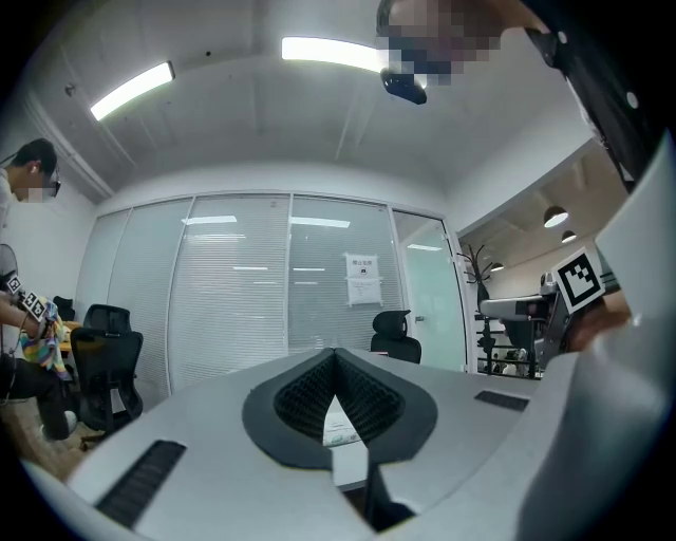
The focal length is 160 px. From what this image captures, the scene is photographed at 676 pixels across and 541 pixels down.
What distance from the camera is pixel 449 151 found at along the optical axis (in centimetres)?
195.0

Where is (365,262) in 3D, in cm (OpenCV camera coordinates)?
(28.4, -7.5, 150.3)

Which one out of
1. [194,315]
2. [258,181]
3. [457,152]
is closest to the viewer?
[194,315]

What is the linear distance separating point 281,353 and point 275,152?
7.497 feet

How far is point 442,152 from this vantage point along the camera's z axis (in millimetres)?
2058

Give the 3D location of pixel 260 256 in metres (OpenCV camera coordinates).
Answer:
(-0.668, -0.125, 1.321)

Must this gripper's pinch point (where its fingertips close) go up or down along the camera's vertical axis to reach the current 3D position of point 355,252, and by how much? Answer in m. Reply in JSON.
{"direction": "up", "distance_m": 0.231}

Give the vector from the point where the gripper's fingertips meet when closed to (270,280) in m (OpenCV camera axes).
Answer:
(-0.558, 0.032, 1.174)

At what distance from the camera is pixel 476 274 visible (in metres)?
1.360

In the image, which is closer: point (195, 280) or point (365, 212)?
point (195, 280)

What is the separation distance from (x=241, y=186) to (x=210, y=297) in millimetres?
1202

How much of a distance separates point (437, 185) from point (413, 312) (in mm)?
2122

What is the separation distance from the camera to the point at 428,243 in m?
1.837

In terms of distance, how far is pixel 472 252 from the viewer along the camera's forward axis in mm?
1424

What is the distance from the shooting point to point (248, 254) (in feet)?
4.276

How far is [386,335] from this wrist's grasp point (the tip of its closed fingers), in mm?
958

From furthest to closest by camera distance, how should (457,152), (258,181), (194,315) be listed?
(457,152)
(258,181)
(194,315)

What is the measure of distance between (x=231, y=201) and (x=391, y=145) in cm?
244.3

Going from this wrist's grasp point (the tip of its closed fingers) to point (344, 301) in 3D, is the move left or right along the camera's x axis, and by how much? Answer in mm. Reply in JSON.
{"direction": "right", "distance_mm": 66}

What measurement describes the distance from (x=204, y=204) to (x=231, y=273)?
89.4 centimetres

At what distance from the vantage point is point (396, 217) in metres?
1.815

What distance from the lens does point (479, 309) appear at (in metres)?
1.330

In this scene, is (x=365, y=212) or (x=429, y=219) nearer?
(x=365, y=212)

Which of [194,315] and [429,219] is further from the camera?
[429,219]

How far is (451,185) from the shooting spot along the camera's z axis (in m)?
2.008

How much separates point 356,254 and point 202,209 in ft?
5.515

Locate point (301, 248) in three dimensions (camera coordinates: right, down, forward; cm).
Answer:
(-31.5, -19.6, 141.6)
